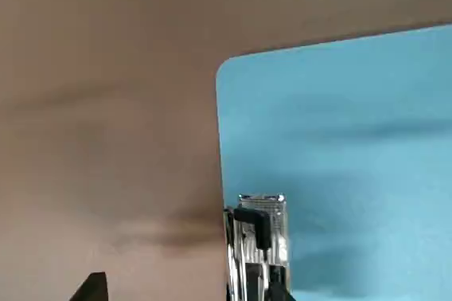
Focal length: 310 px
- Check whether the clip located at (260, 255) lies right of the TCP.
A. Yes
B. No
- A
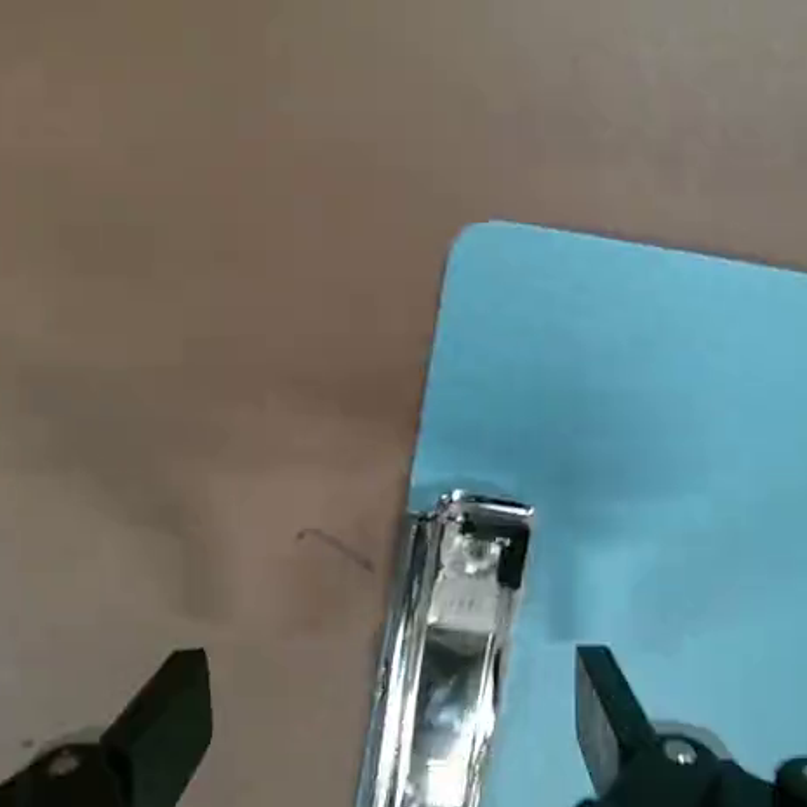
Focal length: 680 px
- Check whether the clip lies right of the TCP.
A. Yes
B. No
- A
